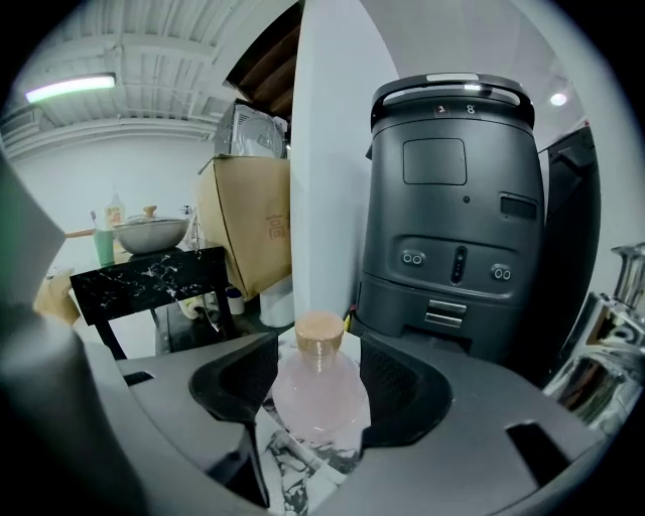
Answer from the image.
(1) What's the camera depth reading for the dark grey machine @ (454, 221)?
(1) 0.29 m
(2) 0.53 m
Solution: 1
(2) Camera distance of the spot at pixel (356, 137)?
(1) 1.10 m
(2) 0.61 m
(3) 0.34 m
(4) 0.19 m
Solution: 2
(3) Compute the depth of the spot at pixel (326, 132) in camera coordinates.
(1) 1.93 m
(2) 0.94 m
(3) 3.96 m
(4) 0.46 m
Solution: 4
